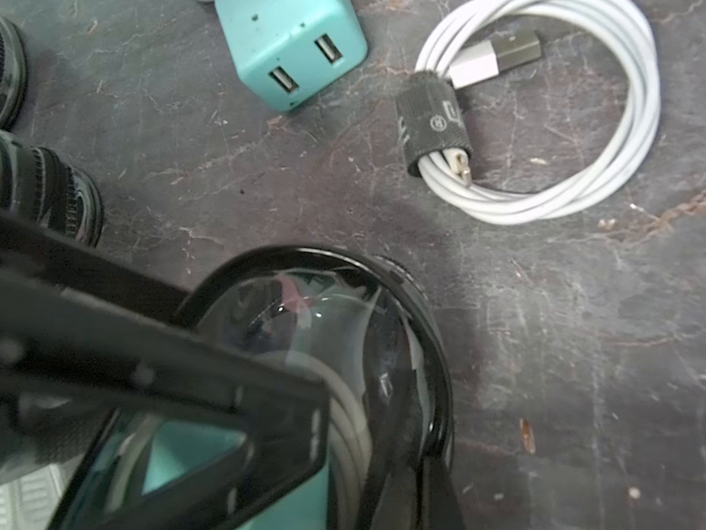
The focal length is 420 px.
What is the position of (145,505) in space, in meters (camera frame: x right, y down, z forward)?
(-0.031, 0.035, 0.070)

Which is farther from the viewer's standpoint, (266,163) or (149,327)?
(266,163)

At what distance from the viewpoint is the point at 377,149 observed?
0.450ft

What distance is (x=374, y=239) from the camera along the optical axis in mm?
130

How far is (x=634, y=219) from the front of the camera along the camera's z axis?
3.79 inches

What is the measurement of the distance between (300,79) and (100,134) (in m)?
0.115

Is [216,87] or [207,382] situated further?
[216,87]

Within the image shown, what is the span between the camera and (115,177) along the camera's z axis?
0.197 m

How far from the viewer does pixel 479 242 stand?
11.4cm

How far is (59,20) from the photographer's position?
25.3cm

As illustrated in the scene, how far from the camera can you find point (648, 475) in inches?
3.31

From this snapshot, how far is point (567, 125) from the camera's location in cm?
10.9

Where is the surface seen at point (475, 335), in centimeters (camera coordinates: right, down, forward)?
(3.4, 1.7, 10.9)

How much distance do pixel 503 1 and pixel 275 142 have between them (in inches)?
3.48

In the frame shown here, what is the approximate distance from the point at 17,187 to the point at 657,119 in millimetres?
205

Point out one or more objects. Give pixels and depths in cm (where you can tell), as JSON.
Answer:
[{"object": "clear pouch", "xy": [341, 311]}, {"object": "two-port teal adapter", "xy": [277, 8], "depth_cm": 13.4}, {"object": "strapped white cable coil", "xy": [644, 92]}]

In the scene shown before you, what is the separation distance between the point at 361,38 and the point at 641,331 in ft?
0.387

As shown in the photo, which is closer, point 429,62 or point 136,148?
point 429,62
